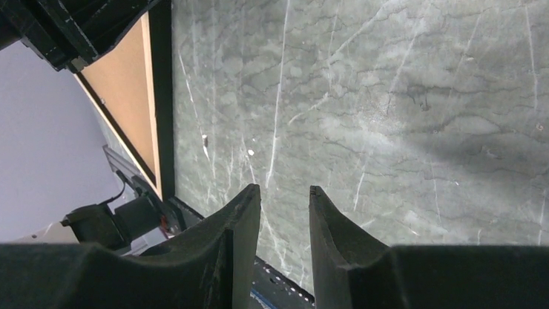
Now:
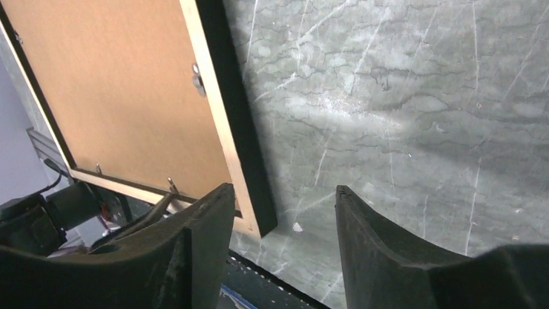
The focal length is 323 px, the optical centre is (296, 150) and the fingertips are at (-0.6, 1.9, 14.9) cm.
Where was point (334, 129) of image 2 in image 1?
[371, 152]
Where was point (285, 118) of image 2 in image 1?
[321, 140]
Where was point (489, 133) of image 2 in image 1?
out of view
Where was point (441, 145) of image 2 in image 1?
[495, 172]
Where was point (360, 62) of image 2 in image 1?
[395, 80]
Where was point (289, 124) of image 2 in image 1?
[325, 146]
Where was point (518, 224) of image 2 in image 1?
out of view
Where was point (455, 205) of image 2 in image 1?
[516, 243]
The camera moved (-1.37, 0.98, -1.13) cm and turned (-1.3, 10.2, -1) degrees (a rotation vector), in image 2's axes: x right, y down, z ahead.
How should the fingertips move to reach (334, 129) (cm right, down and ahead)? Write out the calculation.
Match in image 1: (371, 152)
Lens distortion: small
Without the rotation = (371, 152) rotated by (1.3, -10.2, 1) degrees = (312, 145)
Parallax in x = 312 - 334 = -22 px
Pixels from centre = 312 - 296 = 16 px
Depth = (focal length × move right - pixels from centre × move ahead) / parallax = (323 × (-1.37) - 16 × (-1.13)) / (-22) = (-442.51 - (-18.08)) / (-22) = -424.43 / (-22) = 19.3 cm
Right of the camera = (x - centre x) × depth / focal length = (334 - 296) × 19.3 / 323 = 2.3 cm
Down from the camera = (y - centre y) × depth / focal length = (129 - 150) × 19.3 / 323 = -1.3 cm
From the fingertips = (right, down, depth) - fingertips = (2.3, -1.3, 19.3) - (-0.6, 1.9, 14.9) = (2.9, -3.2, 4.4) cm
Between the fingers? no
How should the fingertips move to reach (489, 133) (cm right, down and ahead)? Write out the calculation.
Match in image 1: out of view, so can't triangulate
Depth by eye ≈ 14.2 cm
Right of the camera = (x - centre x) × depth / focal length = (489 - 296) × 14.2 / 323 = 8.5 cm
Down from the camera = (y - centre y) × depth / focal length = (133 - 150) × 14.2 / 323 = -0.7 cm
From the fingertips = (right, down, depth) - fingertips = (8.5, -0.7, 14.2) - (-0.6, 1.9, 14.9) = (9.1, -2.6, -0.7) cm
Between the fingers? no
